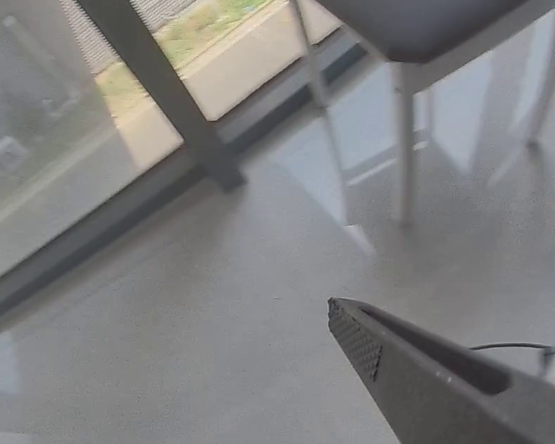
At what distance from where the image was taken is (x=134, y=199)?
83.8 centimetres

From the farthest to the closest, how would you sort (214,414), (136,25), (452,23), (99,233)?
(99,233), (214,414), (136,25), (452,23)

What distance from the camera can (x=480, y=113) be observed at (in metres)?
0.788

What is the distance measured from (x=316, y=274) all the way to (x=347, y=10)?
19.01 inches

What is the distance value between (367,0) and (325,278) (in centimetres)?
49.6

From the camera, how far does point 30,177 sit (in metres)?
0.709

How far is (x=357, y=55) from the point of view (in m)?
0.942

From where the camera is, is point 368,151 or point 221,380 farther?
point 368,151

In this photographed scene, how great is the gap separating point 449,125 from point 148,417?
860mm

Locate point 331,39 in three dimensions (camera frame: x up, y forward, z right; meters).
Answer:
(0.471, 0.918, 0.166)

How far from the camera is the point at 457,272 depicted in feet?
2.232

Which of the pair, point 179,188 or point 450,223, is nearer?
point 450,223

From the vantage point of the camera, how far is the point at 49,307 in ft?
2.667

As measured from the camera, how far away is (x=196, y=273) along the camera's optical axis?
2.600ft

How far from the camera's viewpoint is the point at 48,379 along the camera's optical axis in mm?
727

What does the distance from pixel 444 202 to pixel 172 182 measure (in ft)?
1.942

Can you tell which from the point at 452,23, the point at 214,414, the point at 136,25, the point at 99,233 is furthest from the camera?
the point at 99,233

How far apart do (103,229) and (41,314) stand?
28.8cm

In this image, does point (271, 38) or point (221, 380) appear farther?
point (271, 38)

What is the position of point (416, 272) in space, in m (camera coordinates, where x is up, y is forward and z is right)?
(-0.097, 0.699, 0.256)

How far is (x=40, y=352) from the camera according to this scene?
2.488 ft

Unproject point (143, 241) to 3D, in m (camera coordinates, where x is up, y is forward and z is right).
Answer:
(-0.057, 0.848, -0.317)

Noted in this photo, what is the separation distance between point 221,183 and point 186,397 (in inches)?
18.18
